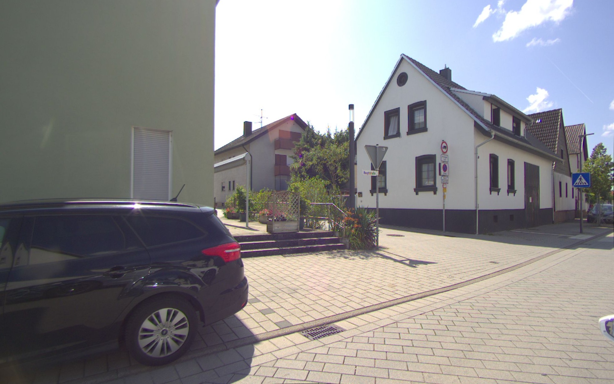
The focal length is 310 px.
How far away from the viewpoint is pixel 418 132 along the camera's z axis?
16785 millimetres

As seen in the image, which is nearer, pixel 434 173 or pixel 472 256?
pixel 472 256

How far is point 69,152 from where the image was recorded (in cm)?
597

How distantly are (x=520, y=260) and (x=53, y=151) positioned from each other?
10836 millimetres

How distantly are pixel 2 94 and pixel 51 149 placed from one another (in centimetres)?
110

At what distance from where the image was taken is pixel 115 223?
2.92 meters

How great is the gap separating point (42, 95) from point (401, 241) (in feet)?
33.0

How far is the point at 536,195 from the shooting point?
22.0m

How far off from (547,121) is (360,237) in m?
26.6

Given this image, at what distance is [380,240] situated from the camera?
1129 cm

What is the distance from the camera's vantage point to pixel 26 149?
18.5ft

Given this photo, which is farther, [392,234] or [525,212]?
[525,212]

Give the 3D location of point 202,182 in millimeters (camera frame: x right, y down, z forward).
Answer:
(-2487, -259, 7309)

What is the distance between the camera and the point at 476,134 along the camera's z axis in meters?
15.0

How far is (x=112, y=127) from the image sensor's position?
6380mm

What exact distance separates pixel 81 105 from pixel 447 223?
14897 millimetres

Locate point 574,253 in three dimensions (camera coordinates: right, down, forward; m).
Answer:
(7.69, 1.66, 9.15)

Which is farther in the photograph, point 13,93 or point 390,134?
point 390,134

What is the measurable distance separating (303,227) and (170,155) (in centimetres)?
516

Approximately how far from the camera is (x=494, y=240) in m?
11.7

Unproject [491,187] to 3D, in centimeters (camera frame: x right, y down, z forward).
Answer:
(941, -32, 1624)

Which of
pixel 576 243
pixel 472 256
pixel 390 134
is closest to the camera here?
pixel 472 256

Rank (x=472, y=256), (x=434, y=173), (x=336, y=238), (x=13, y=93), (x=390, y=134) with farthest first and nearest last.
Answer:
(x=390, y=134) > (x=434, y=173) > (x=336, y=238) > (x=472, y=256) > (x=13, y=93)
